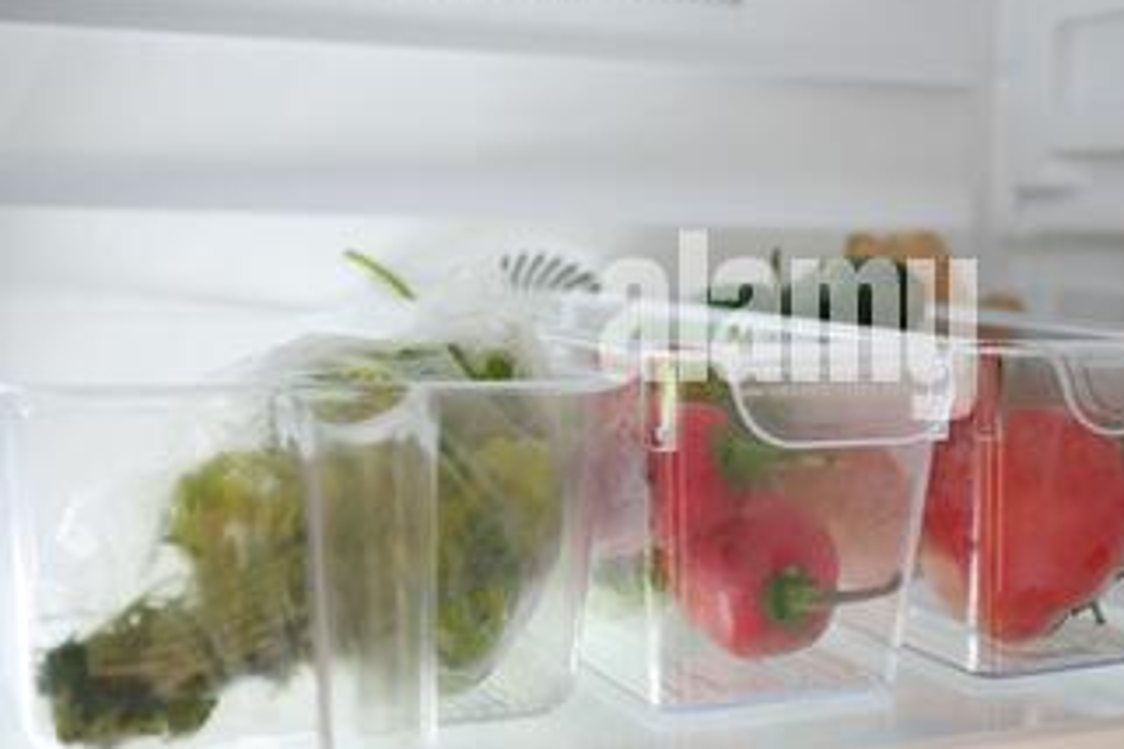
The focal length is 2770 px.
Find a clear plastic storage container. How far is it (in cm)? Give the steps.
Pixel: (758, 505)
Edges: (705, 705), (810, 323)
Apparent span = sqrt((810 - 705)^2 + (705 - 323)^2) = 396 px
True span: about 13.2 cm
Depth = focal length * true span / apparent span = 2770 * 13.2 / 396 = 92.3 cm
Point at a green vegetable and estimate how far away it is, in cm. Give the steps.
Pixel: (271, 551)
Edges: (50, 705), (540, 428)
Apparent span = sqrt((540 - 50)^2 + (705 - 428)^2) = 563 px
True span: about 17.4 cm
Depth = focal length * true span / apparent span = 2770 * 17.4 / 563 = 85.6 cm
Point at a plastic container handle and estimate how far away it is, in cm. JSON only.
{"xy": [372, 575], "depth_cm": 84.5}
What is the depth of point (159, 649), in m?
0.85
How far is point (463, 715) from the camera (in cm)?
90.7
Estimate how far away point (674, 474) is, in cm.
91.1
